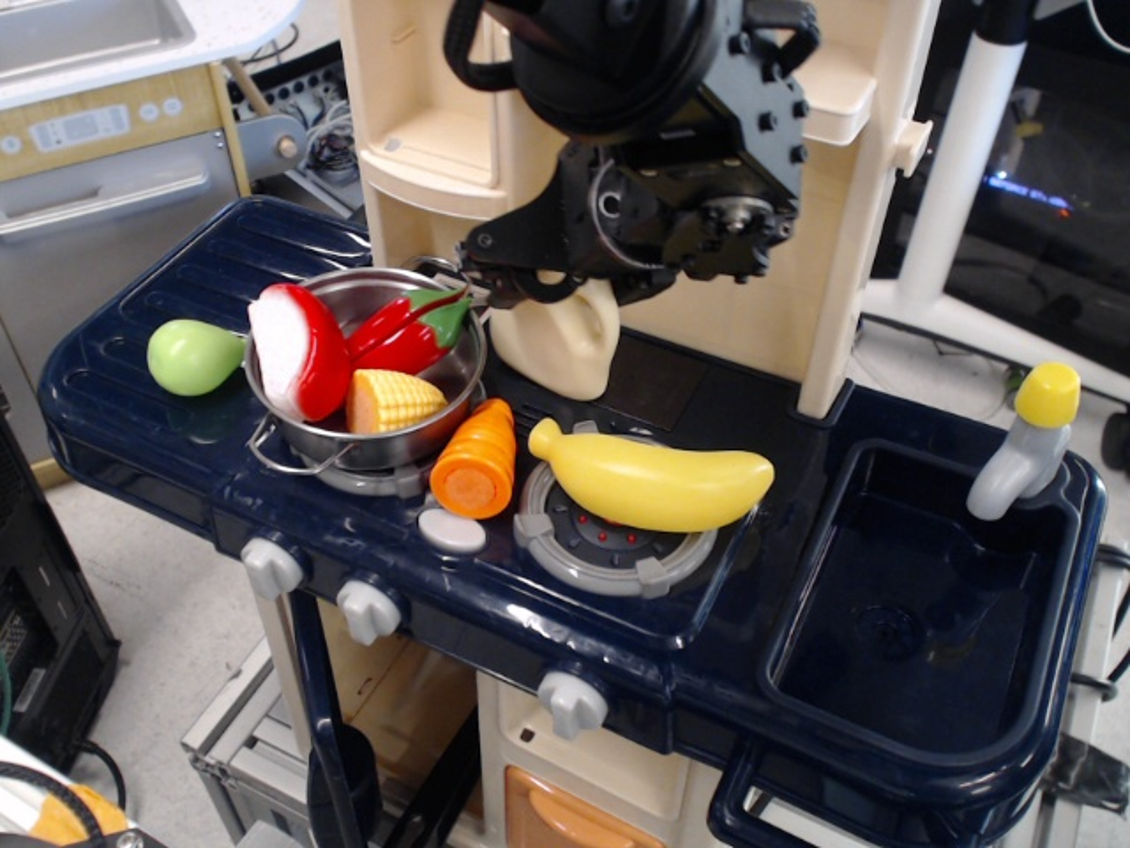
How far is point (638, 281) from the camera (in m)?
0.424
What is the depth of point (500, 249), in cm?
38.4
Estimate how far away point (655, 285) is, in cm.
42.0
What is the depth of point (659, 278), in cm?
42.0
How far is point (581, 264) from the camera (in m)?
0.380
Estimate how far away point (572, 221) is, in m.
0.383
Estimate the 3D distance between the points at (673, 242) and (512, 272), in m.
0.100
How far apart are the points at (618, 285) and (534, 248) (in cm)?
6.4
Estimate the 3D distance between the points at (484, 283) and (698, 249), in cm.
11.7
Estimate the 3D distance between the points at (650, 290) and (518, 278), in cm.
5.5
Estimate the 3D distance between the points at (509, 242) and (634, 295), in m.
0.066
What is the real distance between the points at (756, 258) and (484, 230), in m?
0.104
